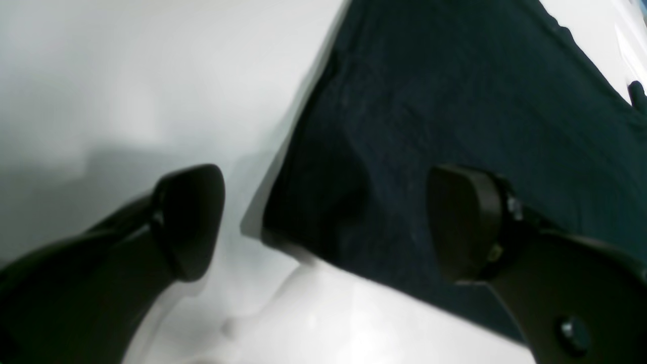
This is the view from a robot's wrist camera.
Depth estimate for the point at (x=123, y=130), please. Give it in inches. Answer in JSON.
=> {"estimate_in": 4.4}
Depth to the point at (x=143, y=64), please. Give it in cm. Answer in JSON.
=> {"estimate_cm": 12.0}
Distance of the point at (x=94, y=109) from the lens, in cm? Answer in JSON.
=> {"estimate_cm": 11.0}
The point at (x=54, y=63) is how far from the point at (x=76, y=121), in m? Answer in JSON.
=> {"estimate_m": 0.026}
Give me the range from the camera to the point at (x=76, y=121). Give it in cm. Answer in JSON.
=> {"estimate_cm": 10.7}
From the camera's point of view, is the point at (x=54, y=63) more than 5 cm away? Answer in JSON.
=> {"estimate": true}
